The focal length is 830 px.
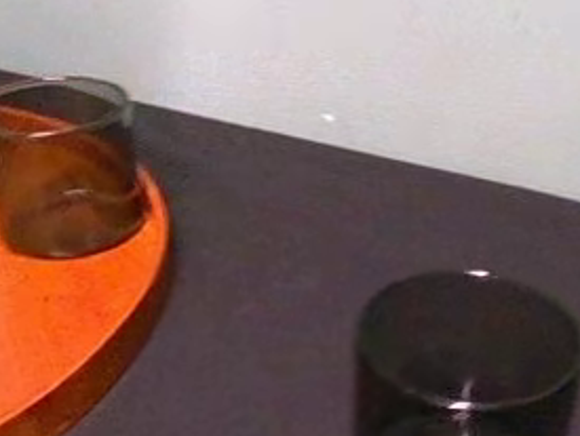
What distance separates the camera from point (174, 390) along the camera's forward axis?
0.297 meters

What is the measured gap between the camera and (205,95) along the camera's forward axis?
20.96 inches

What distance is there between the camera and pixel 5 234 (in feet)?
1.234

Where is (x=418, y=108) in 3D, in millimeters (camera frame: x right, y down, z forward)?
(71, -60, 457)

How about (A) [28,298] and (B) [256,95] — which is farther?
(B) [256,95]

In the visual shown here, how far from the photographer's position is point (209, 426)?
0.280m

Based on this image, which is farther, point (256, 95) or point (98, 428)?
point (256, 95)

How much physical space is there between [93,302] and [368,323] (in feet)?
0.478

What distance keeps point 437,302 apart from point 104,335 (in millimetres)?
120

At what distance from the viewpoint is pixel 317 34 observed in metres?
0.473

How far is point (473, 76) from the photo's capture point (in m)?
0.433

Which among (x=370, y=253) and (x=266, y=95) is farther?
(x=266, y=95)

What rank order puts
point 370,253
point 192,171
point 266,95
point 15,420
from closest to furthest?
1. point 15,420
2. point 370,253
3. point 192,171
4. point 266,95

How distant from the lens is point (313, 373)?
301 millimetres

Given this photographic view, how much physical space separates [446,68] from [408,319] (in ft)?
0.734

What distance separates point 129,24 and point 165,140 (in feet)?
0.289

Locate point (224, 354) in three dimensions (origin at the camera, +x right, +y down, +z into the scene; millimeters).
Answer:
(-24, 52, 314)

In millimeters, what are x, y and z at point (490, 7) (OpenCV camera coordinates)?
(100, -105, 414)

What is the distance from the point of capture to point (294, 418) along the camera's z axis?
28.1 centimetres

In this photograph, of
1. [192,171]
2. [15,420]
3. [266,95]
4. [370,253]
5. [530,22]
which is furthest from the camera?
[266,95]

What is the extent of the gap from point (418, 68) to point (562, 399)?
0.906 feet

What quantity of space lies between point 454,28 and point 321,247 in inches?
5.47

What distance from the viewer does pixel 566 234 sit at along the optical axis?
38.6 cm
